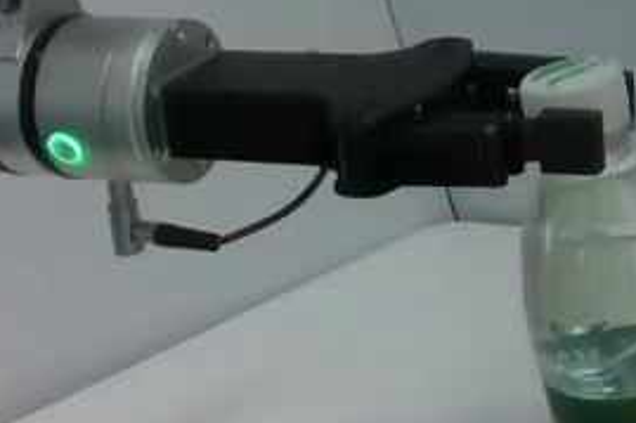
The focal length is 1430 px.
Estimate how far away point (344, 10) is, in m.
1.032
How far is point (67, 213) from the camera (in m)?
0.933
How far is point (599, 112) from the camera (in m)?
0.440
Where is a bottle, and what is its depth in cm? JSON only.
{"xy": [618, 298], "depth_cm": 44.8}
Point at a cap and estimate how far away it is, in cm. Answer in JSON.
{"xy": [582, 81], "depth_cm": 44.7}
